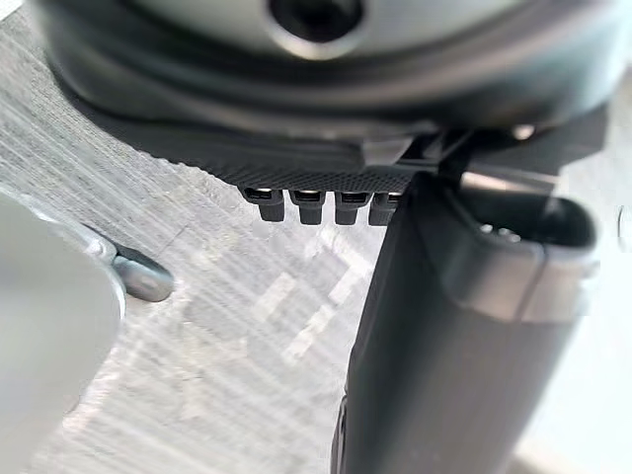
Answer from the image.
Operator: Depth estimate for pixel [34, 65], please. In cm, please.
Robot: 45.2
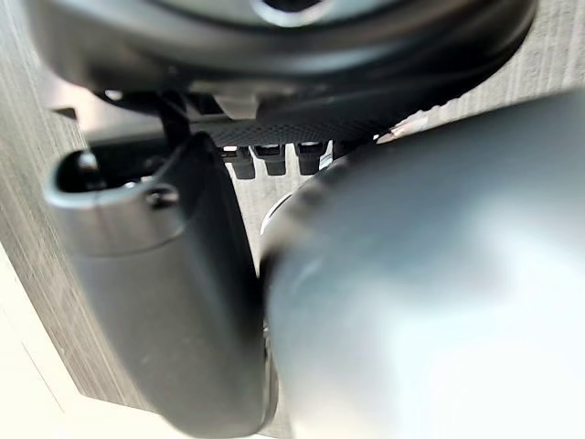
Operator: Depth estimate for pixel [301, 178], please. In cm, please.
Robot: 66.5
